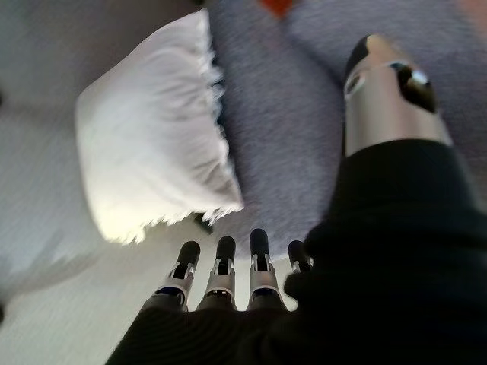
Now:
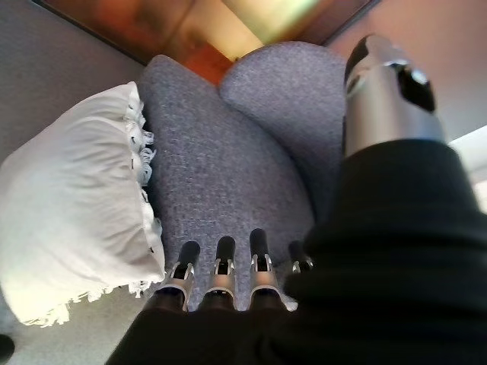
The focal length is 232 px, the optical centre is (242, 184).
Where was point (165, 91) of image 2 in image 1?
[231, 22]
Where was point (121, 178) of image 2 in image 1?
[200, 113]
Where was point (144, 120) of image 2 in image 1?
[213, 54]
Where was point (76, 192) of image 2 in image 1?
[161, 124]
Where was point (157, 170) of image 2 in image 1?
[227, 108]
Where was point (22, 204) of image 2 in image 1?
[110, 135]
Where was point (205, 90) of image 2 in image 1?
[269, 22]
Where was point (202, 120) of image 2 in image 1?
[269, 56]
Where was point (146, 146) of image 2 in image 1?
[216, 82]
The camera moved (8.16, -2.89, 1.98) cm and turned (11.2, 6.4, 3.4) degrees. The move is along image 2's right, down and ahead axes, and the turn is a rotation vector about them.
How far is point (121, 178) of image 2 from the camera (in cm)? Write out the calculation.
In image 1: (200, 113)
Lens distortion: small
Corrected for the turn = (200, 113) rotated by (-11.2, -6.4, -3.4) degrees = (172, 162)
Parallax in x = 172 - 121 = 51 px
Pixels from centre = 172 - 242 = -70 px
Depth = (focal length · move right - pixels from centre · move ahead) / parallax = (232 · 8.16 - (-70) · 1.98) / 51 = (1893.12 - (-138.6)) / 51 = 2031.72 / 51 = 39.8 cm
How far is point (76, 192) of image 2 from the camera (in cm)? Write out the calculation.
In image 1: (161, 124)
Lens distortion: small
Corrected for the turn = (161, 124) rotated by (-11.2, -6.4, -3.4) degrees = (131, 175)
Parallax in x = 131 - 76 = 55 px
Pixels from centre = 131 - 242 = -111 px
Depth = (focal length · move right - pixels from centre · move ahead) / parallax = (232 · 8.16 - (-111) · 1.98) / 55 = (1893.12 - (-219.78)) / 55 = 2112.9 / 55 = 38.4 cm
